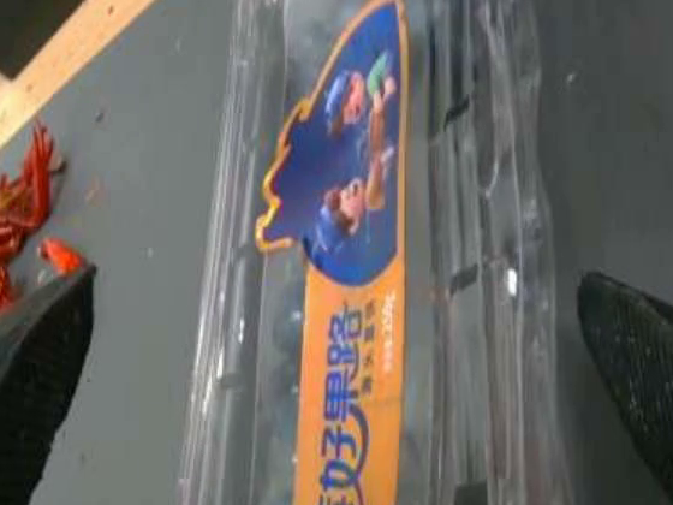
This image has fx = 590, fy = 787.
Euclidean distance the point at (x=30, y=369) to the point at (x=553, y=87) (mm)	152
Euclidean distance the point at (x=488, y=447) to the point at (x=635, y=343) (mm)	53
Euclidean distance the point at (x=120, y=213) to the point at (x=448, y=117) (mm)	187
